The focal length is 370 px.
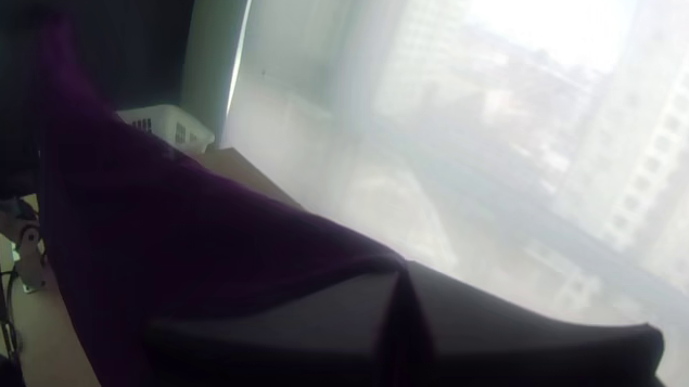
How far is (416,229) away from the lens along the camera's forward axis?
3.227 ft

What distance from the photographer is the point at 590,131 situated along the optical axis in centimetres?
63.1

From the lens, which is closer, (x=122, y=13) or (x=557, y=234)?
(x=557, y=234)

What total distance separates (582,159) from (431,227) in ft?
1.387

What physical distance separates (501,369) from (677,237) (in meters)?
0.829

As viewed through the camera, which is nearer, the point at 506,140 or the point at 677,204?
the point at 677,204

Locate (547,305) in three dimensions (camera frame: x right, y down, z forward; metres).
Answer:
(0.475, 0.278, 0.771)

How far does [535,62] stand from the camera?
0.676 metres

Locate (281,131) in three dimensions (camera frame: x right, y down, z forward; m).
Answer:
(-0.221, -0.211, 1.273)

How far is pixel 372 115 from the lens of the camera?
0.997 meters

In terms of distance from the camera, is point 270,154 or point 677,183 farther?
point 270,154

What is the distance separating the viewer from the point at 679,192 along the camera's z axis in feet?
1.704

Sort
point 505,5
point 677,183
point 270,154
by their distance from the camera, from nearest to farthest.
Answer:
1. point 677,183
2. point 505,5
3. point 270,154

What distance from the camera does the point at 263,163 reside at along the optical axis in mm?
1385

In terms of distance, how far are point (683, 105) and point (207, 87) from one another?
1.731m

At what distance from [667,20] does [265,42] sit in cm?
122.3

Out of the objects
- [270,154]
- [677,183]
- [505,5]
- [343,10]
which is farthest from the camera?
[270,154]

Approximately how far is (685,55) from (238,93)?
1.453 m

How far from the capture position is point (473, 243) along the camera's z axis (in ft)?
2.876

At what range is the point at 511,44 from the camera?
702 millimetres

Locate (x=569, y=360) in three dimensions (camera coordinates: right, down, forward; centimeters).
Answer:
(2.5, 2.0, 3.4)

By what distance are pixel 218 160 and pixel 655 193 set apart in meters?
1.107

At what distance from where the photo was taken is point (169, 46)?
1.663 metres
